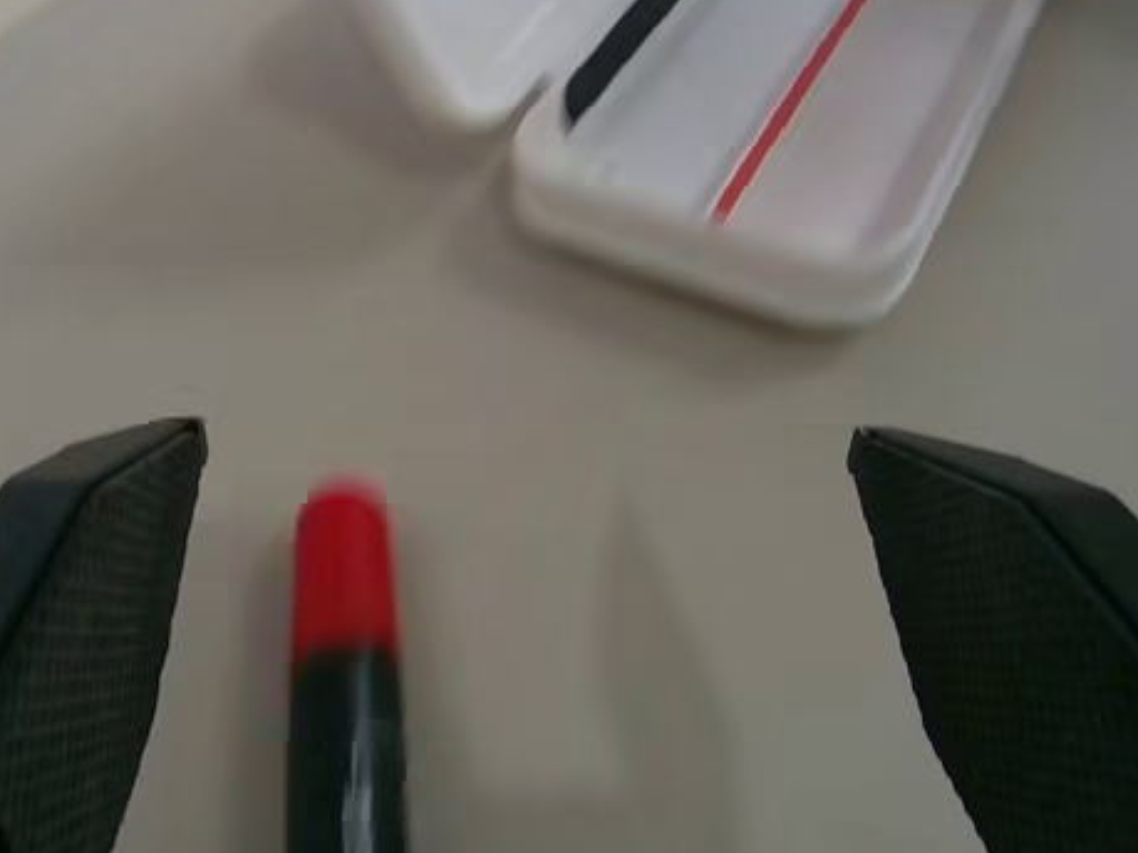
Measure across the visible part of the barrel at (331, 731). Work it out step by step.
True span ≈ 1.8 cm
Edges: (288, 731), (402, 731)
Span in pixels = 402 − 288 = 114 px
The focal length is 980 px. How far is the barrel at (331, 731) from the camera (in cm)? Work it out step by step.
Distance = focal length × true span ÷ span in pixels = 980 × 1.8 ÷ 114 = 15.5 cm
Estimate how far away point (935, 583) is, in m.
0.086
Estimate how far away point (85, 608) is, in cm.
7.1
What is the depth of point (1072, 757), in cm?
6.7
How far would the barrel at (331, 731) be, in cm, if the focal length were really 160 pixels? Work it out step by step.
Distance = focal length × true span ÷ span in pixels = 160 × 1.8 ÷ 114 = 2.5 cm
